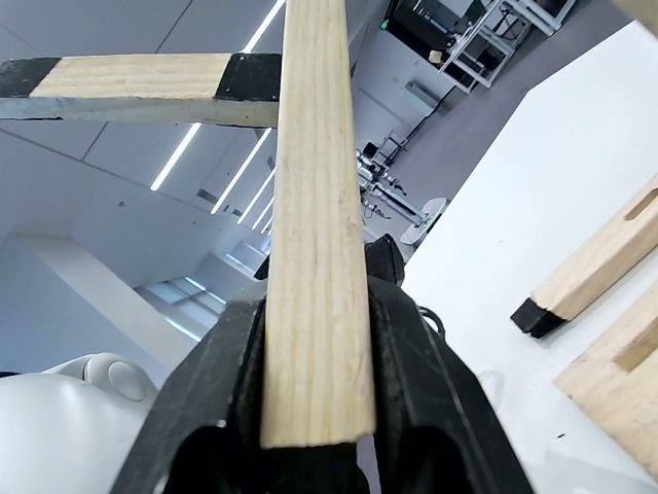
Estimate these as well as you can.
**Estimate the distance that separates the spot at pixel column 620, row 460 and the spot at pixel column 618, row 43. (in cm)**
Roughly 55.6cm.

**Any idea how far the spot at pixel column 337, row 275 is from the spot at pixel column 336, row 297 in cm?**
Roughly 0.5cm.

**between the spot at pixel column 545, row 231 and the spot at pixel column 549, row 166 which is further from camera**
The spot at pixel column 549, row 166.

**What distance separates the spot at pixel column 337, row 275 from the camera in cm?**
Roughly 7.1cm.

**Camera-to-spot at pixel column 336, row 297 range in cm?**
Roughly 6.9cm.

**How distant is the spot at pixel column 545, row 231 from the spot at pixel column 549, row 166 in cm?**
Roughly 13.1cm.

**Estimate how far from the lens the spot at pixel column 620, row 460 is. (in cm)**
Roughly 16.8cm.

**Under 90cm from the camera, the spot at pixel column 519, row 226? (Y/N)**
Y.

